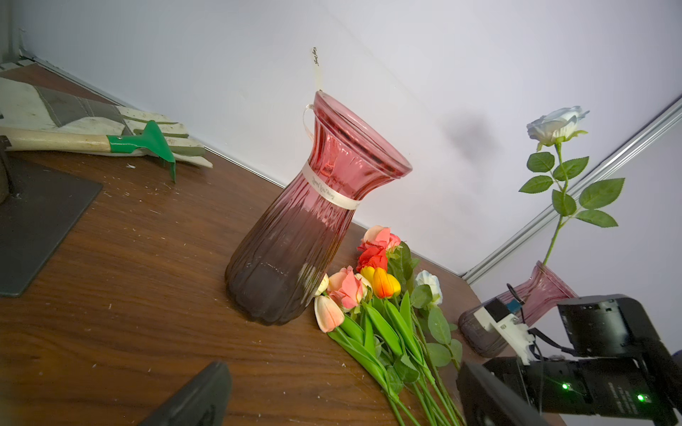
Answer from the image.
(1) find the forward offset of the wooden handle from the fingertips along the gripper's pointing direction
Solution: roughly 8.3 in
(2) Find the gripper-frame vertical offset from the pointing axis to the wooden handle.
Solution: 2.1 in up
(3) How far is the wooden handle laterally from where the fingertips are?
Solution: 11.8 in to the left
